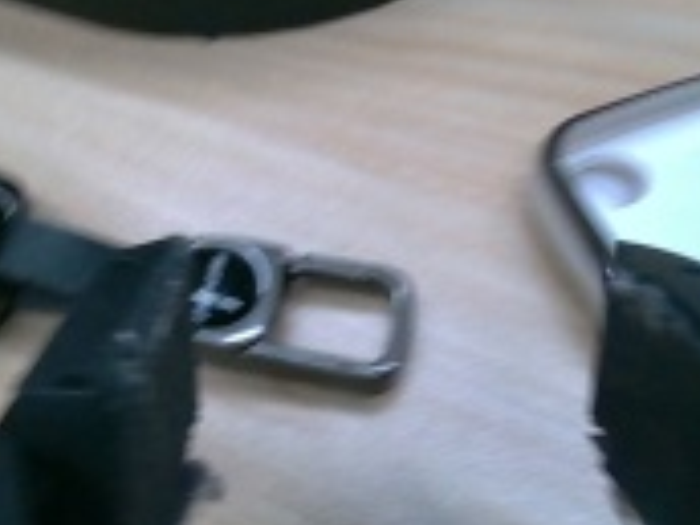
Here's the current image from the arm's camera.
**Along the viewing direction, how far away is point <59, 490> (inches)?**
It's roughly 3 in from the lens.

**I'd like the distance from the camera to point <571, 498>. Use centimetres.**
Maybe 13 cm.

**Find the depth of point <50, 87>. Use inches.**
Estimated at 7 in.

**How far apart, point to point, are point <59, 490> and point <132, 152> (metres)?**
approx 0.11 m

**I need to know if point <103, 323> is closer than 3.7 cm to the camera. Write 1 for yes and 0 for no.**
0

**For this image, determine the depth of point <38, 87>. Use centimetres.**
I'd say 18 cm.

